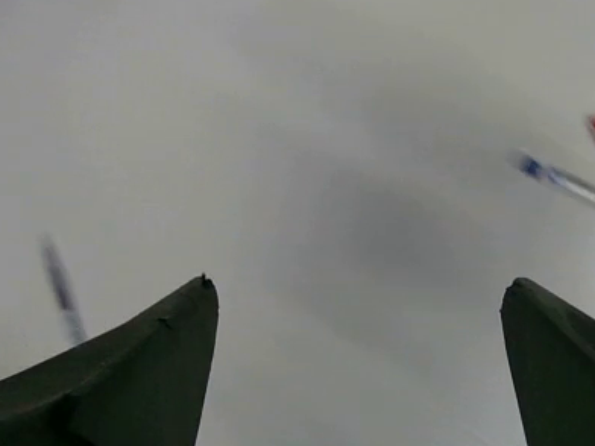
(1) Ranking point (424, 153) and point (72, 370) by distance from the camera, which comes out farther?
Solution: Point (424, 153).
(2) distance point (72, 370) and point (550, 55)
Answer in millimetres.
Solution: 265 mm.
(3) Has point (157, 424) got more than 66 mm of space between it and the camera? (Y/N)
Solution: Y.
(4) Let me know whether point (550, 55) is farther from the camera than 400 mm. (Y/N)
Solution: N.
(5) Of point (107, 389) and point (582, 302), which has the smaller depth?
Solution: Point (107, 389).
(6) What's the distance from my viewpoint to point (434, 137)? Answer in millimetres.
Solution: 306 mm.
(7) Calculate the distance from point (157, 424) to point (434, 137). Answer in millimetres.
Solution: 233 mm.
(8) Roughly how far is point (424, 153) from point (107, 389) in the actual scene? Answer in millimetres.
Solution: 246 mm.
